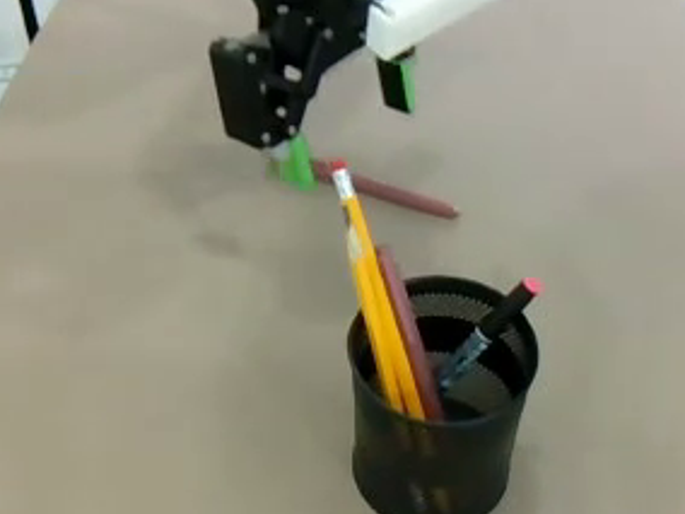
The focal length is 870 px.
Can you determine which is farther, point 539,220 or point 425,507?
point 539,220

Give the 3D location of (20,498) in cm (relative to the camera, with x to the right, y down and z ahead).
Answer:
(-17.4, 12.6, 43.6)

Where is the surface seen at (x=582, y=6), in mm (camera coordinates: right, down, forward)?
(221, -237, 777)

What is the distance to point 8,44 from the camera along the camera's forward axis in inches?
77.63

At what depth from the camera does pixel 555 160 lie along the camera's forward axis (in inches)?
24.33

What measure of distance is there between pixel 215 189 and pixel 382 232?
0.122 meters

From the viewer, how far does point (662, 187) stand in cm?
59.9

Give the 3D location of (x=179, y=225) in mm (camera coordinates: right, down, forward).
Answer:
(-108, -22, 578)

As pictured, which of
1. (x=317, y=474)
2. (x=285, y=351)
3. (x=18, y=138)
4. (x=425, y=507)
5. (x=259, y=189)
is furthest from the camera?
(x=18, y=138)

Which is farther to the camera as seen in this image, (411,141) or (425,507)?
(411,141)

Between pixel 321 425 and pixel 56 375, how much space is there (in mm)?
162

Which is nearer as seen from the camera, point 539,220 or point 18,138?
point 539,220

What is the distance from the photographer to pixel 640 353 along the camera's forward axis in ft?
1.625

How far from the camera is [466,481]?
0.385m

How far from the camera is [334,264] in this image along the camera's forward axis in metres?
0.551

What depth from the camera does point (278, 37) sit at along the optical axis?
0.466 metres

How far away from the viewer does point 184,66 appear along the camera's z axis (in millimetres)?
713

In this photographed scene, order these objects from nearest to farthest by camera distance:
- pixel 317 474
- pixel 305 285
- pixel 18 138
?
pixel 317 474 → pixel 305 285 → pixel 18 138

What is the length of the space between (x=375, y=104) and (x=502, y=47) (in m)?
0.138

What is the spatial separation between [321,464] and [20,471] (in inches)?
6.55

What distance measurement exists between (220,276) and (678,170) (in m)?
0.338

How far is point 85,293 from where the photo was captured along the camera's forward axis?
53.9cm

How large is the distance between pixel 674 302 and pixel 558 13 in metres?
0.350
